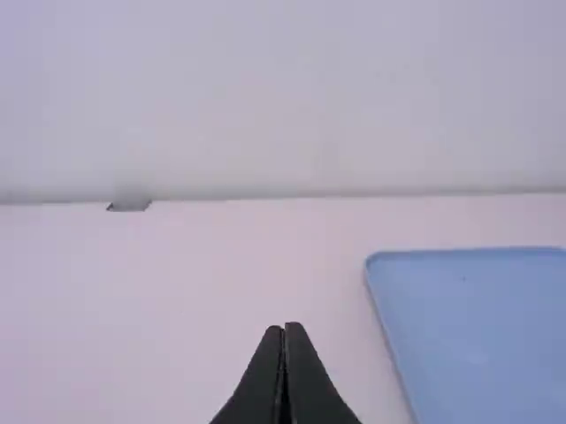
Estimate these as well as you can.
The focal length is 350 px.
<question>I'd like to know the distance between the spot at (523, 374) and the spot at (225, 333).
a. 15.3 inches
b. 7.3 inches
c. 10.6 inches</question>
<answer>c. 10.6 inches</answer>
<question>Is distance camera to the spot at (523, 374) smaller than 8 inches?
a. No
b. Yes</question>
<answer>a. No</answer>
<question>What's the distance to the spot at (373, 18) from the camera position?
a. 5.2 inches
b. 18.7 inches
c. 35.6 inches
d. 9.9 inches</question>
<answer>b. 18.7 inches</answer>
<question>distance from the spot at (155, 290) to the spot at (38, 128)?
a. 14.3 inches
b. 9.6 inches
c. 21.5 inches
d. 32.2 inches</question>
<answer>a. 14.3 inches</answer>
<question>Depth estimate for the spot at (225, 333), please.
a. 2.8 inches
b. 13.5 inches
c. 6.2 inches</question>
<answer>b. 13.5 inches</answer>
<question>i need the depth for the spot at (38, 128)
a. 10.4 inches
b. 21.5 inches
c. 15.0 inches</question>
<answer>b. 21.5 inches</answer>
